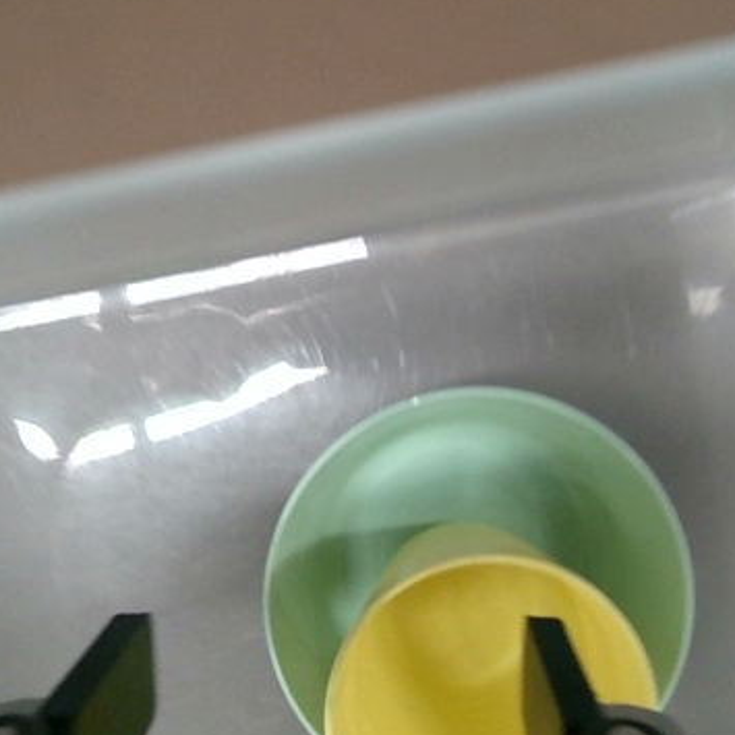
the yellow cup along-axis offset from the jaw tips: 82 millimetres
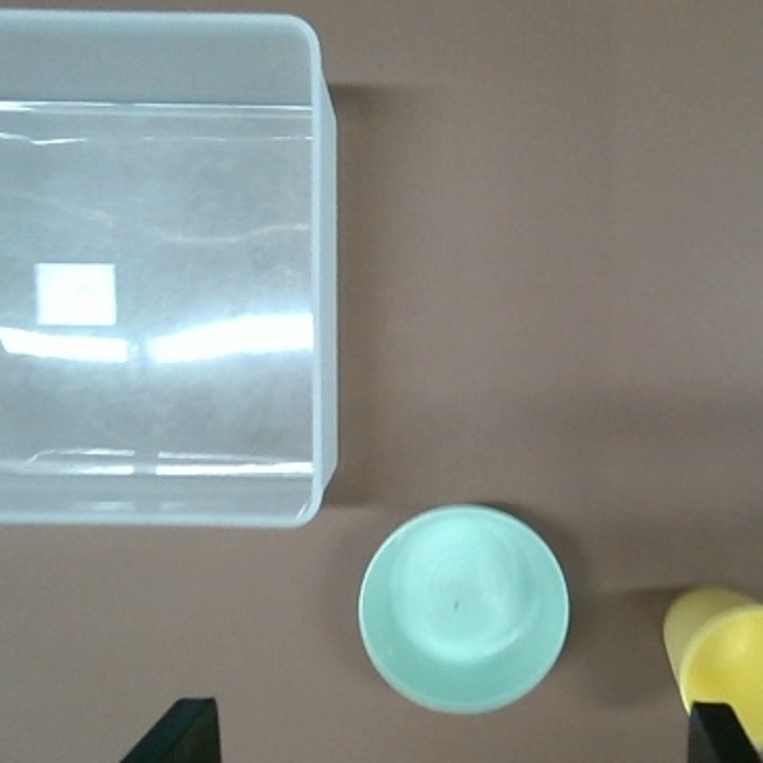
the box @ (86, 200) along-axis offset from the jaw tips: 321 millimetres
